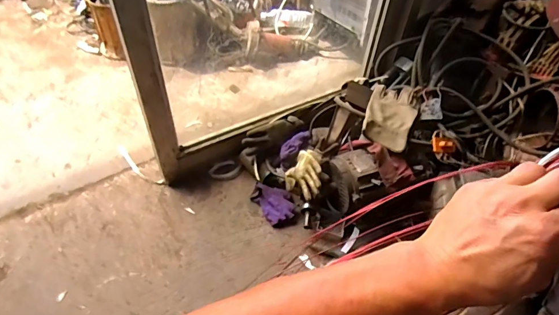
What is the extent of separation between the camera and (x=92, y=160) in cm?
117.9

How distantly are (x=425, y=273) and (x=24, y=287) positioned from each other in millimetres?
997

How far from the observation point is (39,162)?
117.3 centimetres

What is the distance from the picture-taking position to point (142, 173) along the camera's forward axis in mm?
1154

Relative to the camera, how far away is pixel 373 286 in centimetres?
28.0

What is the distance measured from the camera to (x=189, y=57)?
149.2cm

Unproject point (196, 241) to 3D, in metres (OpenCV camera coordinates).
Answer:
(-0.223, 0.225, 1.040)

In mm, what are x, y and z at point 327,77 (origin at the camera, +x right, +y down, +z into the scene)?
(176, -291, 1406)

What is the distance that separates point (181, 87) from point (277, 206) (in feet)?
2.028

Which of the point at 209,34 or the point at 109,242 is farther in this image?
the point at 209,34

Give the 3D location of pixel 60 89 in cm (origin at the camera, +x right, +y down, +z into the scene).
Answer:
(-76.1, -23.8, 135.8)

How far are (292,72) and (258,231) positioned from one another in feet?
2.198

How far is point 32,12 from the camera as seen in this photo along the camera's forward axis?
1.739m

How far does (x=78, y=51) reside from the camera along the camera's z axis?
5.021 feet

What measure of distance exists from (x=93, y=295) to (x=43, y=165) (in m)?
0.469

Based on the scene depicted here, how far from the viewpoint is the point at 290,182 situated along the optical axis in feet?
3.465

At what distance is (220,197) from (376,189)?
0.440 meters

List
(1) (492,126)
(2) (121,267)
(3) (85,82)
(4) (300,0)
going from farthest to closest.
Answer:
(4) (300,0), (3) (85,82), (1) (492,126), (2) (121,267)

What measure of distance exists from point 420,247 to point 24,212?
108.8 cm

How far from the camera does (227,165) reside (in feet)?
3.849

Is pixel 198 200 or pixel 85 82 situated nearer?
pixel 198 200

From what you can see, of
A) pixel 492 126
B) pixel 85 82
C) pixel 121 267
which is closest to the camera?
pixel 121 267

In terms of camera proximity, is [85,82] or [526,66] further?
[85,82]
